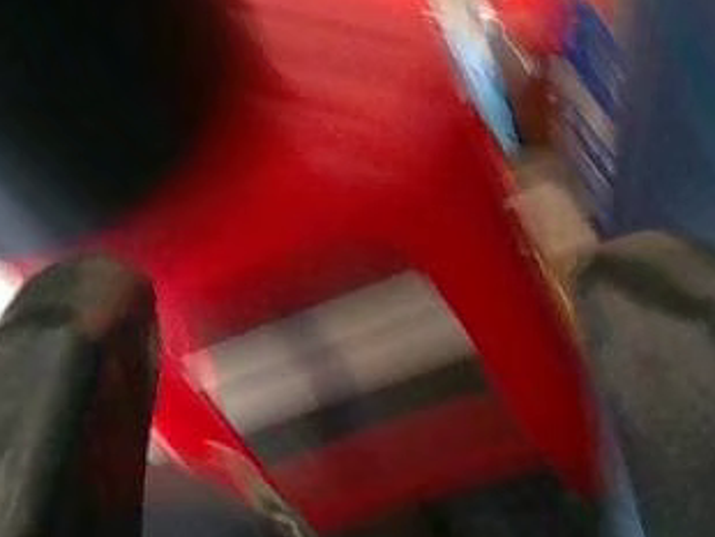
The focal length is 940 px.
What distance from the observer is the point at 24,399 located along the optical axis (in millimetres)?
64

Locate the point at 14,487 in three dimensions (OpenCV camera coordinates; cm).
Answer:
(-2.2, 1.4, 5.8)

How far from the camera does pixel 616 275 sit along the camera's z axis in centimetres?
8.9

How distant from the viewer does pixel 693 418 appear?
7.7 cm

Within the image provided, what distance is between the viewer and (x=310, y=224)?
0.493m

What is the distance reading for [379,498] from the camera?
886 millimetres

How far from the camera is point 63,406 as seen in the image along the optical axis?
6.4 centimetres

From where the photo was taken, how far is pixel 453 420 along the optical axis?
2.701ft

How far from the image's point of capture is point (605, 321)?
0.094 meters

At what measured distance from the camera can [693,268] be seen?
0.079m
